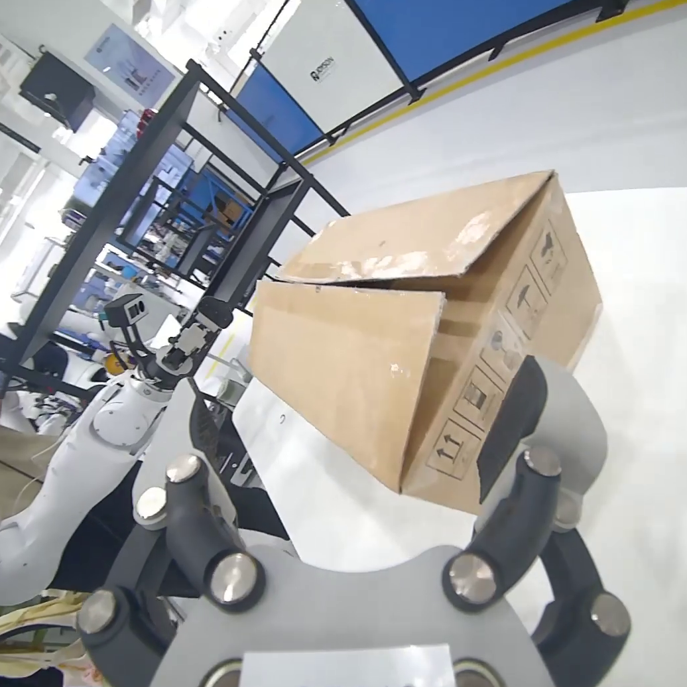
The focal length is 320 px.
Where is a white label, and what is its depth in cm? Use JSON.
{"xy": [415, 670], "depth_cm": 4.6}
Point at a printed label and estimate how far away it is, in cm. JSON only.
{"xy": [453, 451], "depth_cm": 21.9}
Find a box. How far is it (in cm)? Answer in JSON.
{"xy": [397, 332], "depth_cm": 21.3}
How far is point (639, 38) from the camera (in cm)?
129.9
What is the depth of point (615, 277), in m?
0.313
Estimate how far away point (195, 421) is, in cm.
9.7
